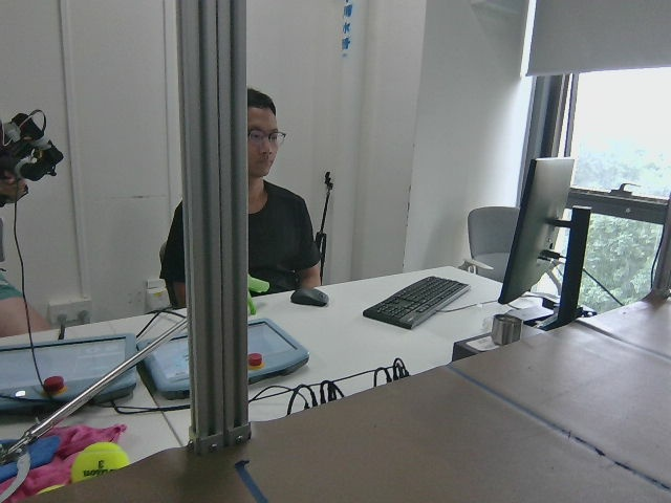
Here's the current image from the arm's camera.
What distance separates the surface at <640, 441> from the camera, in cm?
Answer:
76.1 centimeters
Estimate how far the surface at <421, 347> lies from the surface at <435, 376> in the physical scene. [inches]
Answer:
13.6 inches
